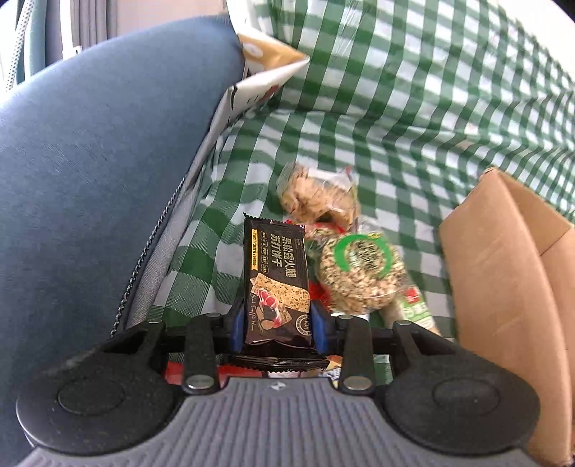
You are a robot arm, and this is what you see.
[request] Measure the width of the cookie bag near x=312, y=195 from the image.
a: 55 mm
b: 38 mm
[reply] a
[request] What is the real-world size of the cookie bag near x=312, y=195 at its longest?
a: 61 mm
b: 43 mm
c: 88 mm
[reply] c
[request] Which one's nearer, the dark brown cracker packet near x=274, y=250 or the cardboard box?
a: the cardboard box
b: the dark brown cracker packet
[reply] b
[request] Not the length, the width: how wide is the dark brown cracker packet near x=274, y=250?
a: 22 mm
b: 36 mm
c: 13 mm
[reply] b
[request] Which object lies further away from the lens, the cookie bag near x=312, y=195 or the green checked cloth?
a: the green checked cloth
b: the cookie bag
[reply] a
